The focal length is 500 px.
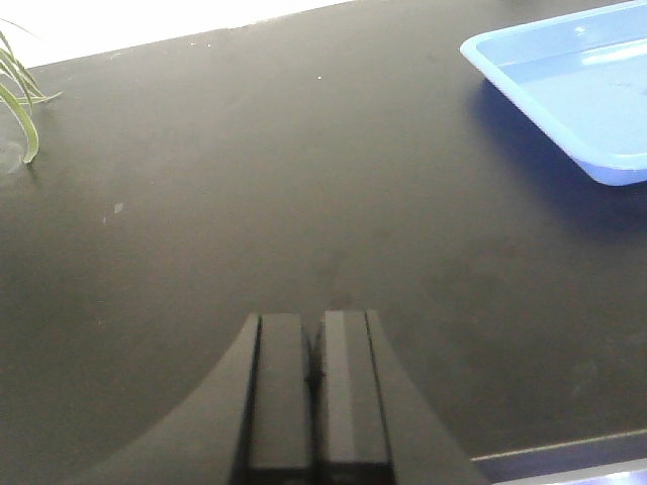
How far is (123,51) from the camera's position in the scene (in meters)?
0.761

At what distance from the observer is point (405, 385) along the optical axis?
8.6 centimetres

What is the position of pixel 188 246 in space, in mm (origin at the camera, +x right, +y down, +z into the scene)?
(-90, 18, 359)

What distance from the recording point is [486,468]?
0.685 ft

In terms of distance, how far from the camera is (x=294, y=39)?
0.676 m

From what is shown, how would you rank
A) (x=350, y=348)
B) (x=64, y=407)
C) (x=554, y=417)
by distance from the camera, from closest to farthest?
(x=350, y=348), (x=554, y=417), (x=64, y=407)

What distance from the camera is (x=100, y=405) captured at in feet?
0.862

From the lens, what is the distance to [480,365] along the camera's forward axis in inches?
9.50

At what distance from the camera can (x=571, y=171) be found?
1.130 ft

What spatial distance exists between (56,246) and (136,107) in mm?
246

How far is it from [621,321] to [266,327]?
0.217 meters

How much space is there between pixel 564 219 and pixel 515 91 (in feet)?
0.410

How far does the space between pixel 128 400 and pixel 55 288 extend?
12.8cm

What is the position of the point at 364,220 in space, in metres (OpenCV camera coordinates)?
(0.035, 0.000, 0.344)

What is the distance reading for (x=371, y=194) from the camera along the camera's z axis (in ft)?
1.201

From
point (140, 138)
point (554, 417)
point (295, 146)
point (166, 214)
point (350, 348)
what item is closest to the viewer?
point (350, 348)

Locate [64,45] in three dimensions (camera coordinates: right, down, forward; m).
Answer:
(-0.405, -0.285, 0.811)

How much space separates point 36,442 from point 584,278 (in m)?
0.298

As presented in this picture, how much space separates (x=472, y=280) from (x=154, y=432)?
0.789ft

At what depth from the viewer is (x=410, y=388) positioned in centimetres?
8.6

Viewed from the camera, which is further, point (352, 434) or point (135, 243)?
point (135, 243)

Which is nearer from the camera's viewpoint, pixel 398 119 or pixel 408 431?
pixel 408 431

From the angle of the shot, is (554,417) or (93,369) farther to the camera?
(93,369)
